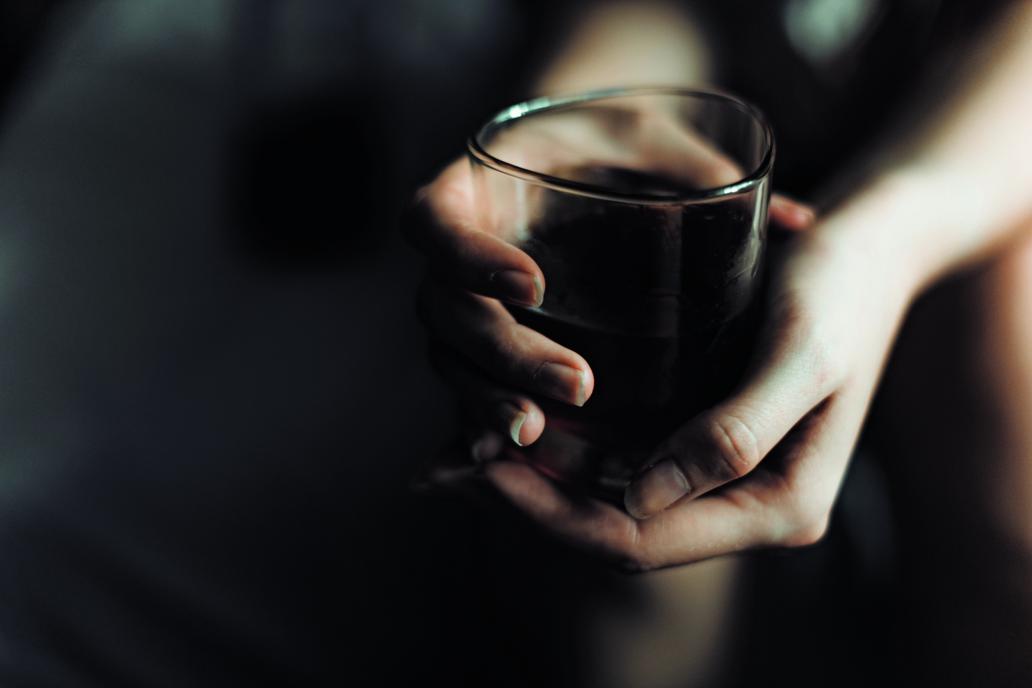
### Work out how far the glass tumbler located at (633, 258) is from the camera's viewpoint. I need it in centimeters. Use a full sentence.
In camera coordinates, the glass tumbler located at (633, 258) has a depth of 22.2 centimeters.

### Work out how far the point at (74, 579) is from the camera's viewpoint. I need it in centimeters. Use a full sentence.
In camera coordinates, the point at (74, 579) has a depth of 31.0 centimeters.

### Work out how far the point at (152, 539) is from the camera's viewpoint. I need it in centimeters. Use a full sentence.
In camera coordinates, the point at (152, 539) has a depth of 33.1 centimeters.

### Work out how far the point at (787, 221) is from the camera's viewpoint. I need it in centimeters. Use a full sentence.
In camera coordinates, the point at (787, 221) has a depth of 30.2 centimeters.

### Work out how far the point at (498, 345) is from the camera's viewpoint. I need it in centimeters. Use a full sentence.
In camera coordinates, the point at (498, 345) has a depth of 24.3 centimeters.

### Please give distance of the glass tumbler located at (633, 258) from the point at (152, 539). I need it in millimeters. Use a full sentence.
Measured point to point, the glass tumbler located at (633, 258) and the point at (152, 539) are 212 millimeters apart.

